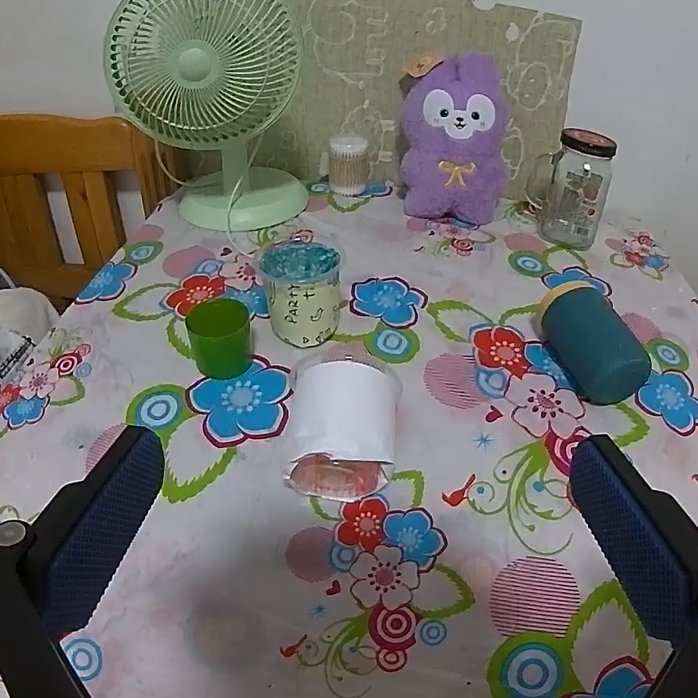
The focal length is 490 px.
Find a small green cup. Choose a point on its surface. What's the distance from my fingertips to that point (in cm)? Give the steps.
Where the fingertips would meet: pixel (362, 417), depth ≈ 13.1 cm
Small green cup: pixel (219, 325), depth ≈ 39.2 cm
Forward = object depth - fingertip depth = 39.2 - 13.1 = 26.1 cm
Right of the fingertips ≈ -11.9 cm
Down from the fingertips ≈ -0.6 cm
Straight-line distance = √(forward² + right² + down²) = √(26.1² + (-11.9)² + (-0.6)²) = 28.7 cm
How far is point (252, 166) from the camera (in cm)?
70.7
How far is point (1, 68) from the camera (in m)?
0.625
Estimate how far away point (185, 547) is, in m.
0.259
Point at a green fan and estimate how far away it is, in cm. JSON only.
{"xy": [205, 38], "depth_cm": 42.0}
